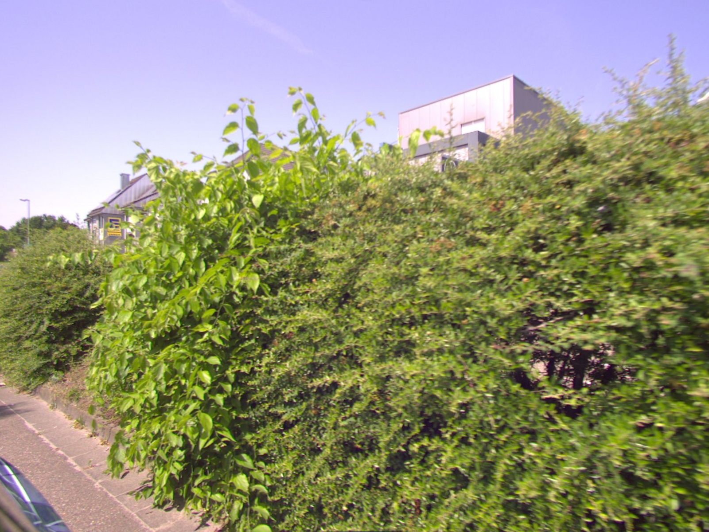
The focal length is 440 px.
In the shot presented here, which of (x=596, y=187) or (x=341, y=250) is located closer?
(x=596, y=187)

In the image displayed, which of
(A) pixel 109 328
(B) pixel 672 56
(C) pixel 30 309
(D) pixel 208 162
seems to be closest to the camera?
(B) pixel 672 56

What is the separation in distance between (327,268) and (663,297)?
1.48 metres

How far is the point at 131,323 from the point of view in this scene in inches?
277

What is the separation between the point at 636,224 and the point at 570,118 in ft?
2.86

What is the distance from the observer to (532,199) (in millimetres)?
1984

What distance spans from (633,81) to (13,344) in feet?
24.4

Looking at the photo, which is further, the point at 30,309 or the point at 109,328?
the point at 109,328

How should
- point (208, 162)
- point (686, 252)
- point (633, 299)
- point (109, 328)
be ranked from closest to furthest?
point (686, 252) < point (633, 299) < point (208, 162) < point (109, 328)

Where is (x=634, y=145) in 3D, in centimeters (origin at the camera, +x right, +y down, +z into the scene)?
(95, -40, 147)

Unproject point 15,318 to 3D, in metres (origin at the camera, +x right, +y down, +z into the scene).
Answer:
(-4.46, 0.67, 5.98)

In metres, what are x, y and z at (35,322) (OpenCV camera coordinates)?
(-4.15, 0.71, 5.90)

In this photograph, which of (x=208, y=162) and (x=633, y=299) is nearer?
(x=633, y=299)

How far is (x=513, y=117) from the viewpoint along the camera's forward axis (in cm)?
236

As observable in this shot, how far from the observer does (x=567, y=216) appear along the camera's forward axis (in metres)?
1.40

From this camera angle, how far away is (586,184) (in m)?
1.47

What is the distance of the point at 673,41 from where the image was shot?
4.58 ft

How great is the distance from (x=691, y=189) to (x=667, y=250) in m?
0.22

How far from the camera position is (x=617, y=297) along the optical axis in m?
1.32

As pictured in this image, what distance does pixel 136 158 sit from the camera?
6.88ft

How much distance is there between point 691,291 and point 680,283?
34mm

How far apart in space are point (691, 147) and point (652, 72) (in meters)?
0.55

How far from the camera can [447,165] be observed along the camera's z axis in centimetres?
257
